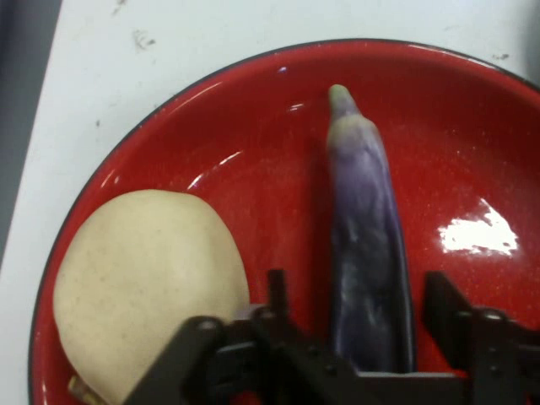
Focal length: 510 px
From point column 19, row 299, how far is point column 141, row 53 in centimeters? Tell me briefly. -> Estimated: 14.8 cm.
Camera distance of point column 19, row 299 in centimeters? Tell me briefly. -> Maybe 25.6 cm.
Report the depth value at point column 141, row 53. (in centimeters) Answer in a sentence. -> The camera is 29.4 cm from point column 141, row 53.
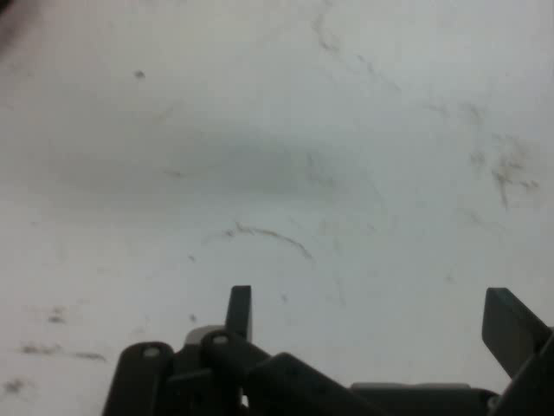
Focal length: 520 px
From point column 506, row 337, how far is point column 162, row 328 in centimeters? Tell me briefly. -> Estimated: 21.0 cm.
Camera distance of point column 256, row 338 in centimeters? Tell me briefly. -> Maybe 31.3 cm.
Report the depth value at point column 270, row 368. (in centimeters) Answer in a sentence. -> The camera is 10.9 cm from point column 270, row 368.
